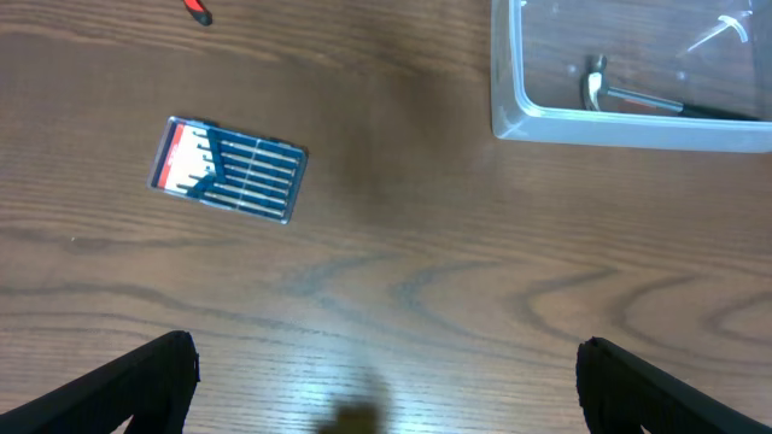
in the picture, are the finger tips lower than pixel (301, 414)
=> no
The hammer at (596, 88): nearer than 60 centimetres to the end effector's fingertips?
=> yes
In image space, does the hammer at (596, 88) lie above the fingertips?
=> yes
